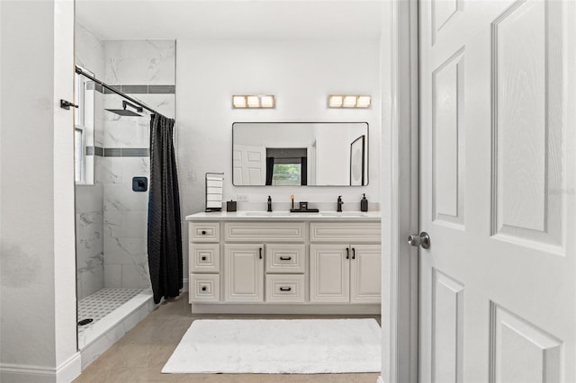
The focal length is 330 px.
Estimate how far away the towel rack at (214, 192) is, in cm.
325.8
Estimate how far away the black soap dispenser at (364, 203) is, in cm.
335.7
